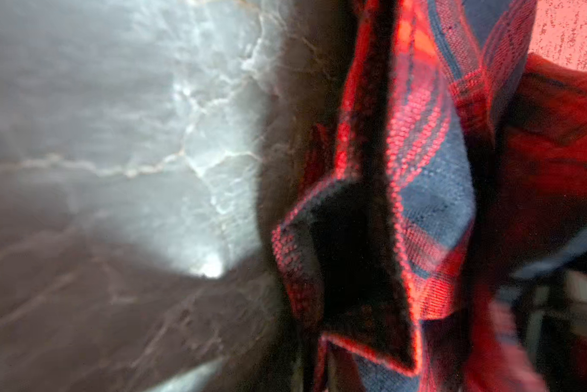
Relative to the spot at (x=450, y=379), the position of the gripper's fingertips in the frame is higher.
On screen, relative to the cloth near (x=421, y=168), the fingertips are lower.
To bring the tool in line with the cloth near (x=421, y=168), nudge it right.
